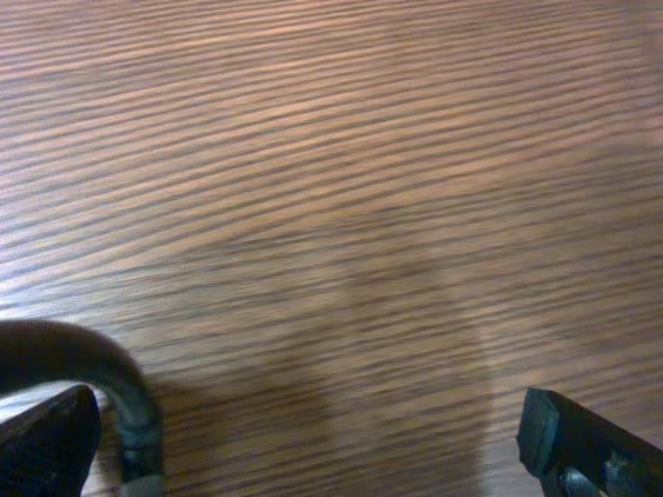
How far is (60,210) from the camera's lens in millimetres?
104

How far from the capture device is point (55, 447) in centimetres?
7.8

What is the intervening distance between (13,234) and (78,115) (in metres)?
0.033

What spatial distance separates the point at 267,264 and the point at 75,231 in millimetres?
46

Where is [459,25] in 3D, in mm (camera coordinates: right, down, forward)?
(37, -64, 129)

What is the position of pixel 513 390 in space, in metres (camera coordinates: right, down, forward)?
(0.045, 0.035, 0.113)

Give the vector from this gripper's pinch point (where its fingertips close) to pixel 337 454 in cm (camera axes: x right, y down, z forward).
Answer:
(0.5, 1.3, 0.9)

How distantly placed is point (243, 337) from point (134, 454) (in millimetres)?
34

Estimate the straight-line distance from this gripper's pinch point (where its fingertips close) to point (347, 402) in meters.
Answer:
0.014

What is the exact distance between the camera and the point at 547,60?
0.131 meters

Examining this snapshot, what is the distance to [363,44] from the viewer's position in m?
0.123

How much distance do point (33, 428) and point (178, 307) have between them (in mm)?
38

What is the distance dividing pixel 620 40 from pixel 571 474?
125 mm

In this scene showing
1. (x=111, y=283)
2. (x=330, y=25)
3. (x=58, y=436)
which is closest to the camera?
(x=58, y=436)

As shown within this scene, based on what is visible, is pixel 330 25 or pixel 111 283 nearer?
pixel 111 283

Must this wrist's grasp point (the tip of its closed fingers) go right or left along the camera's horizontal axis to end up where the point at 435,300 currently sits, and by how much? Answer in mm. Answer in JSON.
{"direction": "right", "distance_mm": 30}

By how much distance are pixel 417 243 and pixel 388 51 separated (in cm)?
5.4

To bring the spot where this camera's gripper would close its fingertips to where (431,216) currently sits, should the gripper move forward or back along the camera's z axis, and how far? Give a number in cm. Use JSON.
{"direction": "forward", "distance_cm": 2.3}

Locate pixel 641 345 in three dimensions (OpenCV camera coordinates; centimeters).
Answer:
(8.2, 2.6, 12.0)

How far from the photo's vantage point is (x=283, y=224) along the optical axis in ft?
0.366

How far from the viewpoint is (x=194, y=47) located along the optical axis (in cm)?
11.6

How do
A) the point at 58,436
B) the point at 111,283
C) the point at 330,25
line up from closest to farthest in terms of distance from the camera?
the point at 58,436 < the point at 111,283 < the point at 330,25

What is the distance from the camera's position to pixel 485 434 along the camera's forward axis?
11.0cm

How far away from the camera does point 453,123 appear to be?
0.405ft

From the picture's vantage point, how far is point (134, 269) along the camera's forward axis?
0.342 feet

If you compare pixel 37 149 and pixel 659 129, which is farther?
pixel 659 129
